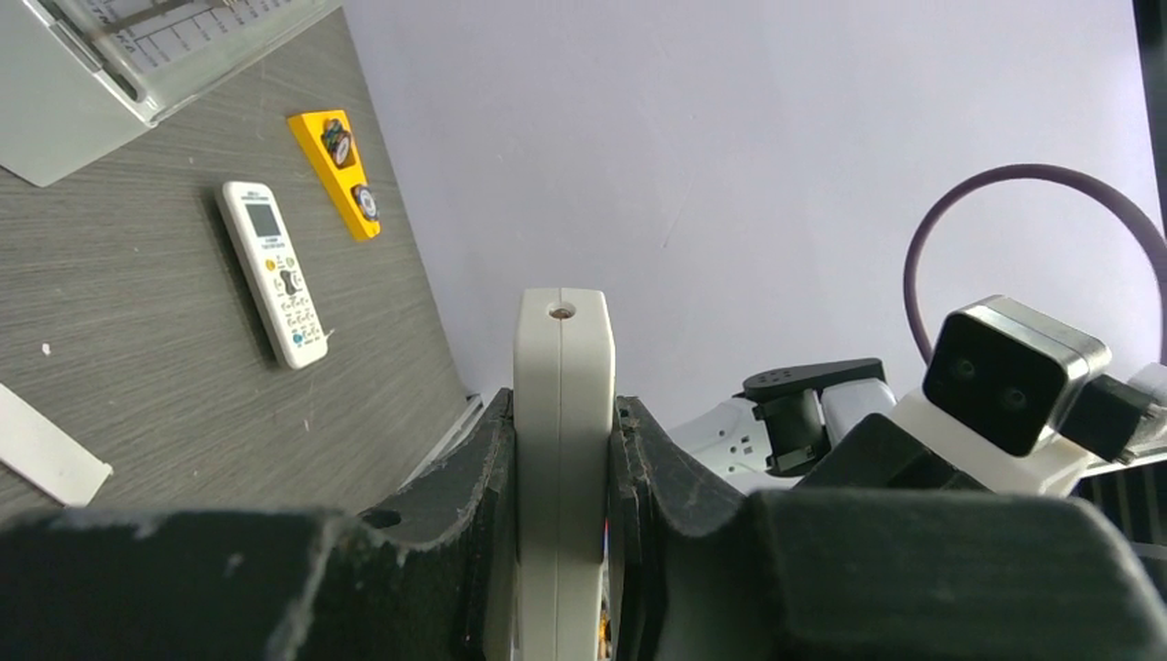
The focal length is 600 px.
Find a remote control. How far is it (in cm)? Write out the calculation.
Position in the image: (256, 230)
Opposite edges: (239, 182), (308, 363)
Size in pixels = √((308 − 239)² + (363 − 182)²) = 194 px
Physical size ≈ 13.0 cm
Depth = focal length × physical size / size in pixels = 600 × 13.0 / 194 = 40.2 cm
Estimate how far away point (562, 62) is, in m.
0.753
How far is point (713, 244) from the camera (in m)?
0.778
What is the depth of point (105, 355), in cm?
29.0
